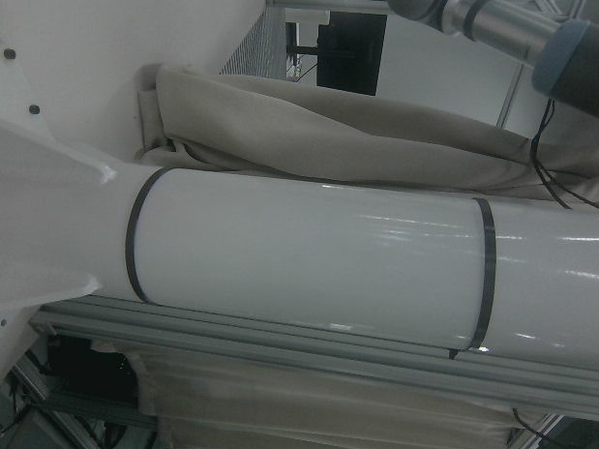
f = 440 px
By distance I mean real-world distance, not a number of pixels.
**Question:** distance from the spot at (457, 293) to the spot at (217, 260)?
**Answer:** Straight-line distance, the spot at (457, 293) to the spot at (217, 260): 174mm.

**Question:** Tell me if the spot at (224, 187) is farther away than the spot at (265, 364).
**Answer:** Nope.

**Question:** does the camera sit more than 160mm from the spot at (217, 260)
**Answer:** Yep.

